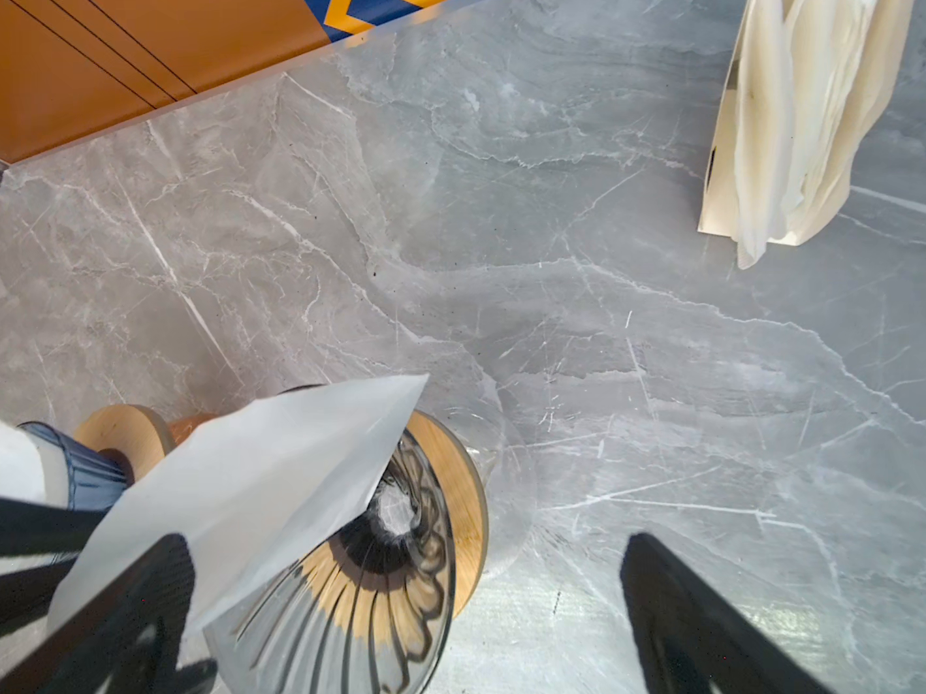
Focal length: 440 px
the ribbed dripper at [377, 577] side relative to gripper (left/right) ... left
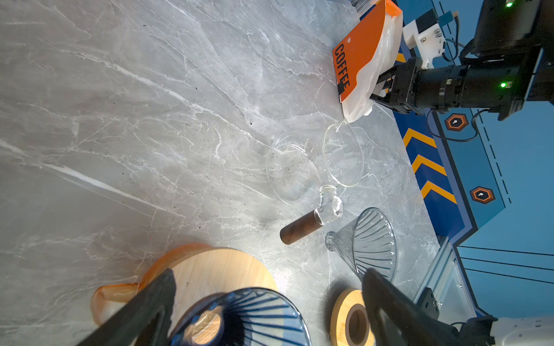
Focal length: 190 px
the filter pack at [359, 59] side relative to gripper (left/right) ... right
